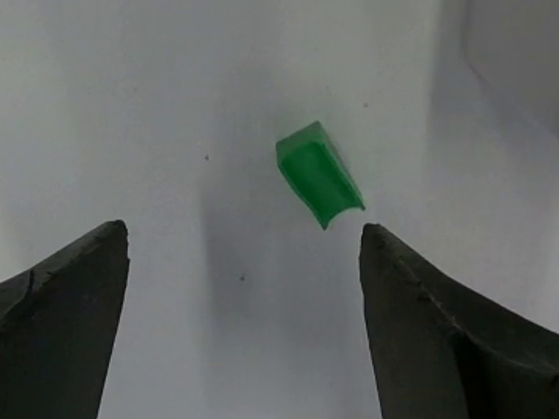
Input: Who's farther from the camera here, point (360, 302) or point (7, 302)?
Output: Point (360, 302)
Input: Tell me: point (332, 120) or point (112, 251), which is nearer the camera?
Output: Point (112, 251)
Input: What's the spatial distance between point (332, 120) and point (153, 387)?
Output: 0.128 metres
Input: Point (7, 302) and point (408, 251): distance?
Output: 0.074 metres
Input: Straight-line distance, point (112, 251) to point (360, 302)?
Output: 0.116 metres
